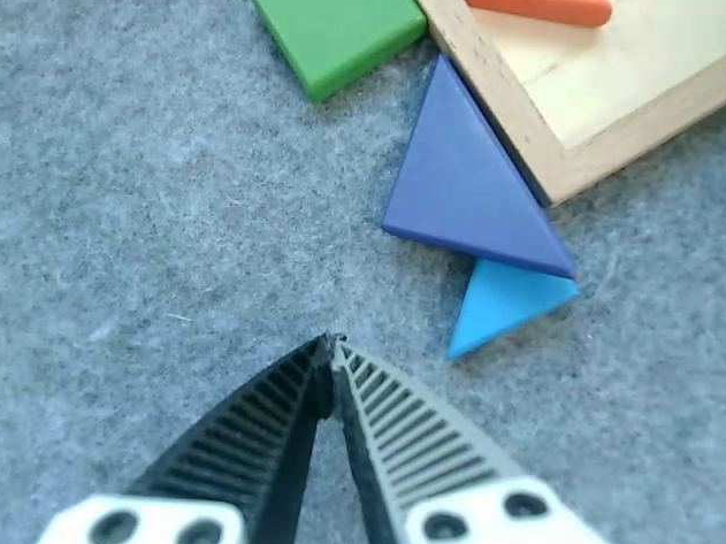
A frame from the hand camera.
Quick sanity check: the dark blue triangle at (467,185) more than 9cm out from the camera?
yes
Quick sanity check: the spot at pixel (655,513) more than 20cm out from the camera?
no
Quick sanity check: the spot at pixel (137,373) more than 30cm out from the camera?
no
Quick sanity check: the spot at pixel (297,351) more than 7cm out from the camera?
yes
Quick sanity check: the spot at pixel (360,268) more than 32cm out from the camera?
no
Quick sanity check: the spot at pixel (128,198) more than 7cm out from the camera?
yes
